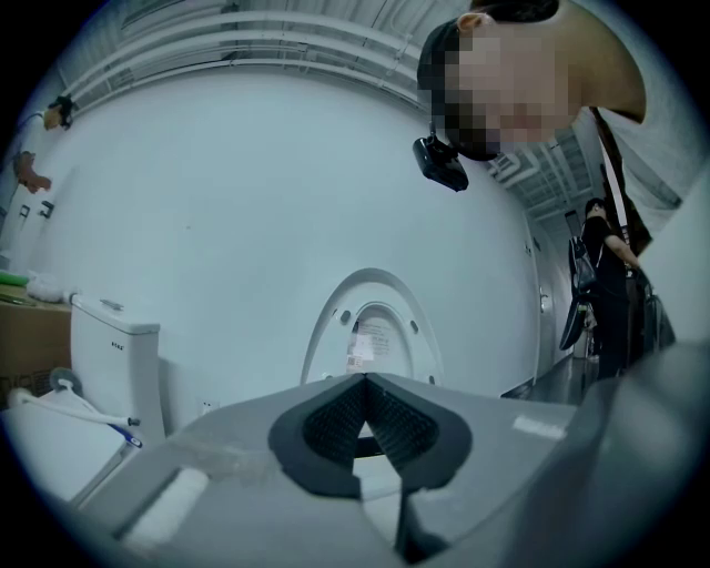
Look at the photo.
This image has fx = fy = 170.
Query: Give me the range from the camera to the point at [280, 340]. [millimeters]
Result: About 477mm from the camera.
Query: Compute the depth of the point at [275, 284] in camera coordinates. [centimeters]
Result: It's 49.9cm away.
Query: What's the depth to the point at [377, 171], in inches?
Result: About 28.5in.
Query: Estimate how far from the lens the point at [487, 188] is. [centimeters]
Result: Depth: 117.7cm.
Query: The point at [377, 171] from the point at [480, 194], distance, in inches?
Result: Around 39.3in.
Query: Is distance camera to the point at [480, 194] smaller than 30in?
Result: nope
